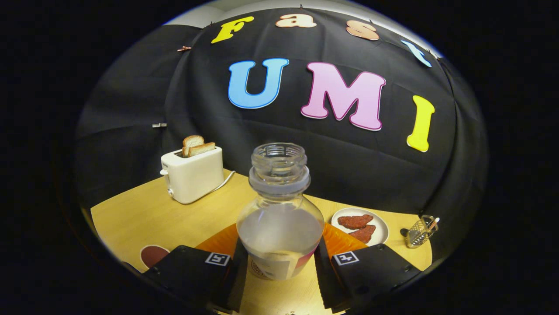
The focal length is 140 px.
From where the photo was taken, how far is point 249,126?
2.066ft

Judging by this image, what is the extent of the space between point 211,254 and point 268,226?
4.6 centimetres

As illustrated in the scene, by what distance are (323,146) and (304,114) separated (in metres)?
0.170

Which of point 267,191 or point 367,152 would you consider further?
point 367,152

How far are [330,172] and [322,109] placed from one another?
302 millimetres

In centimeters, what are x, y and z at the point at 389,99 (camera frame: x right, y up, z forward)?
(45.1, 30.9, 41.8)

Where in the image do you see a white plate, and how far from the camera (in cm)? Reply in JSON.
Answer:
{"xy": [381, 225], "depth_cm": 32.7}

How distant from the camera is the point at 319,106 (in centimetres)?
52.1

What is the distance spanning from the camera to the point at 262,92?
56.6 centimetres

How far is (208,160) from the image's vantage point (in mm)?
424

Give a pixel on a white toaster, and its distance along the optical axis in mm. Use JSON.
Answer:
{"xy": [194, 177], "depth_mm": 383}

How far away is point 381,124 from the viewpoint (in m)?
0.466

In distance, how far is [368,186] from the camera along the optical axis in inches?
21.75

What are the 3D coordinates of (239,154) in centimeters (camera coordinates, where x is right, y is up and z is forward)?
(-21.7, 4.9, 68.6)

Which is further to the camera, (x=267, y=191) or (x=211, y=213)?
(x=211, y=213)

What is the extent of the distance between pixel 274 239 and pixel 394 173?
2.161 ft

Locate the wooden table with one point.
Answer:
[139,214]

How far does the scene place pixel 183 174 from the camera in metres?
0.340

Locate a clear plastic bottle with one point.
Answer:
(279, 222)

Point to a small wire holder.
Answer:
(419, 233)

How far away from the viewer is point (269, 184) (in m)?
0.075

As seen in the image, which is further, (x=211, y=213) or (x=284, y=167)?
(x=211, y=213)
